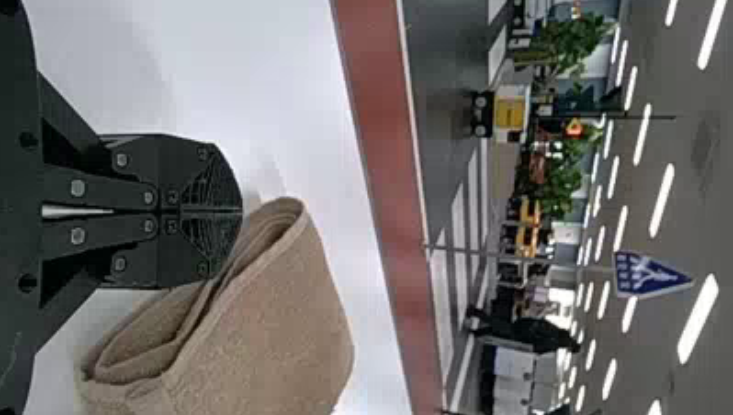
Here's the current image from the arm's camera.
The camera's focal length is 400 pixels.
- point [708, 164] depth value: 441 centimeters
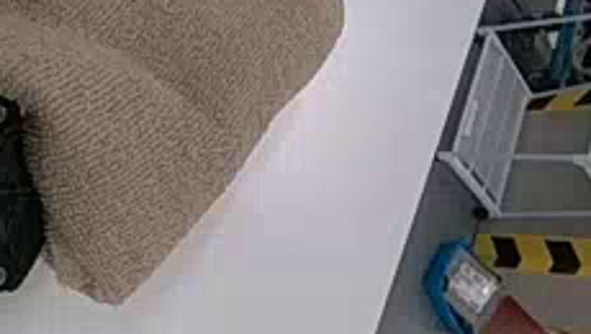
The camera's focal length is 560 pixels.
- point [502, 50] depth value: 211 centimeters
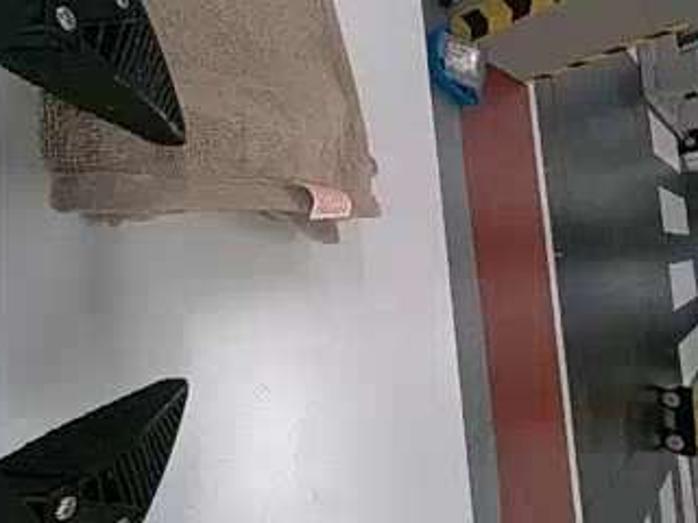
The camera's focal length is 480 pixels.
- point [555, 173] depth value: 295 centimeters
